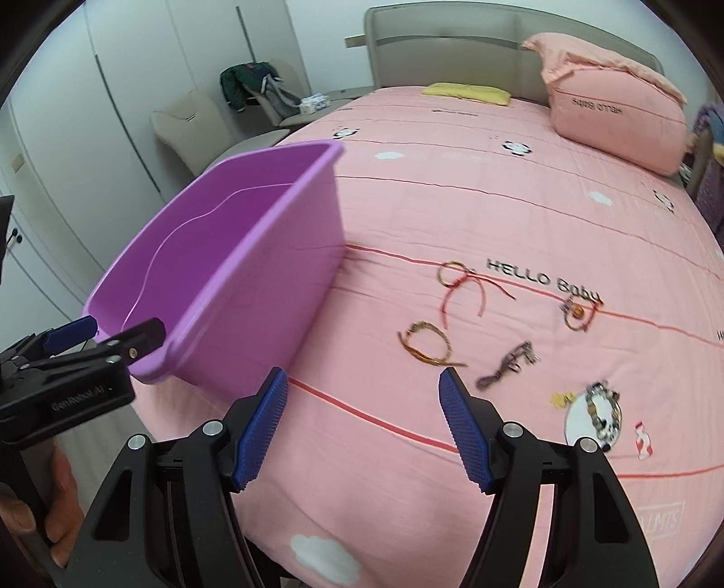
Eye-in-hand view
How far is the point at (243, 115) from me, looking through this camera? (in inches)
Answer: 52.9 in
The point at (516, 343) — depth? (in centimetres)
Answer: 30.5 cm
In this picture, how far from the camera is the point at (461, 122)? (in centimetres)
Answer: 81.9 cm
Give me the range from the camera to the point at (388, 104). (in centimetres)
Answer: 107.2 cm
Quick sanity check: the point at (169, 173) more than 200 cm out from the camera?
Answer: no
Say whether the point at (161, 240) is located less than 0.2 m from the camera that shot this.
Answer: no
